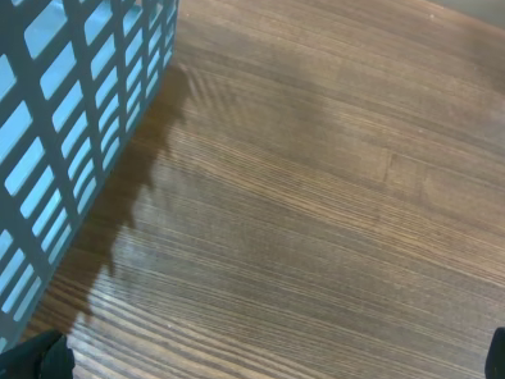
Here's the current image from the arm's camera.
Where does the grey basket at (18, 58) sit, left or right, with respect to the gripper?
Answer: left
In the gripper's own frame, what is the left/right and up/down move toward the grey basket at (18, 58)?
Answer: left by 0.089 m and up by 0.055 m
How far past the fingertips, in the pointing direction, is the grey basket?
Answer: 0.078 m
